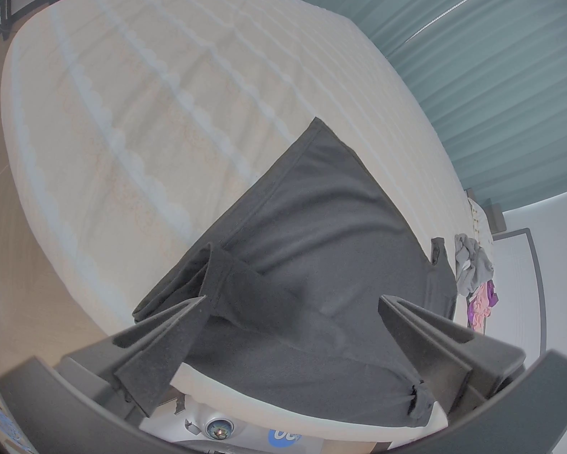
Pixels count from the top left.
Q1. Which lies at the greater depth: point [216, 240] or point [268, 189]? Tell me briefly.
A1. Looks like point [268, 189].

Q2. Point [205, 156] or point [298, 228], farther from camera? Tell me briefly.
A2. Point [298, 228] is further.

Q3. How much distance separates the camera from point [381, 171]? Roughly is fine. Tell me briefly.
A3. It's roughly 303 mm from the lens.

Q4. Distance of point [205, 156] relative to point [216, 240]? Roughly is fine. Tell me briefly.
A4. Roughly 75 mm.

Q5. What's the range from the camera to point [138, 85]? Roughly is fine. Tell me briefly.
A5. It's roughly 123 mm from the lens.

Q6. Please tell me the depth of point [209, 149] as seen from the camera. Roughly is fine. Tell me briefly.
A6. Roughly 156 mm.

Q7. Straight-line distance, point [138, 85] to point [268, 189]? Roughly is fine. Tell me briefly.
A7. The distance is about 168 mm.

Q8. Estimate the distance that separates point [209, 149] and point [298, 228]. Roughly is fine. Tell me briefly.
A8. Best guess: 112 mm.

